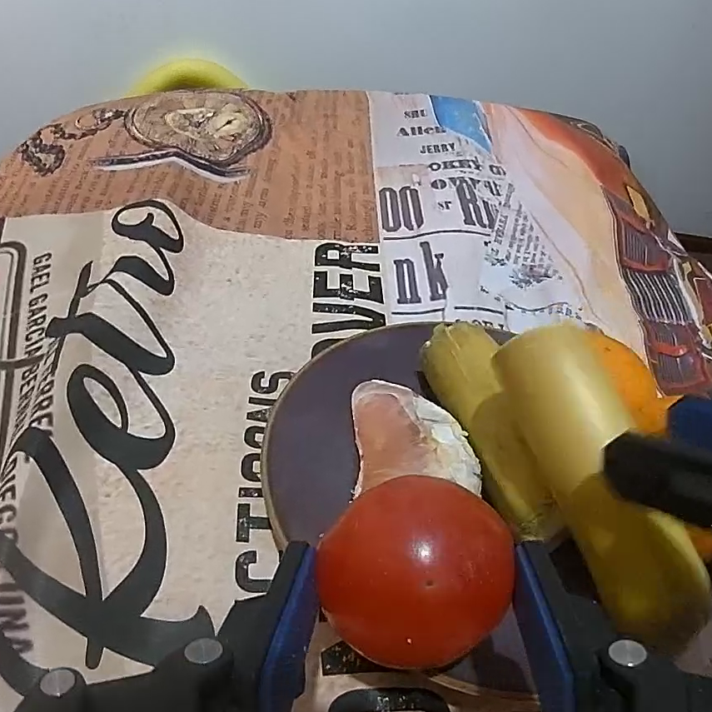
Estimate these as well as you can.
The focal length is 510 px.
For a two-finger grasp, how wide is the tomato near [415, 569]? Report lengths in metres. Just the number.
0.043
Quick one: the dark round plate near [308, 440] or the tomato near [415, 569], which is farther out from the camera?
dark round plate
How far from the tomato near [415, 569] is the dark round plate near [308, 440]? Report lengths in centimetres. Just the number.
9.9
